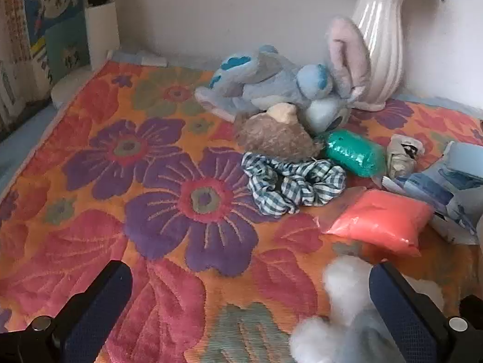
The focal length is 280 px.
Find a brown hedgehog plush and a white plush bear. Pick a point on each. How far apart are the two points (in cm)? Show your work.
Brown hedgehog plush: pixel (275, 138), depth ≈ 18.7 cm
White plush bear: pixel (349, 353), depth ≈ 9.2 cm
Offset in the image plane ≈ 9.8 cm
Depth offset = 18.7 - 9.2 = 9.5 cm
Distance = √(offset in the image plane² + depth offset²) = √(9.8² + 9.5²) = 13.6 cm
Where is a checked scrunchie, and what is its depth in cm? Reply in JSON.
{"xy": [291, 184], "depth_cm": 18.3}
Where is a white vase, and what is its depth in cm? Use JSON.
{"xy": [379, 25], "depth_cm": 25.1}
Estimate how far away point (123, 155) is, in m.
0.22
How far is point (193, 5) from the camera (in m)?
0.35
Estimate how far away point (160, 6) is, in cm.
35.4
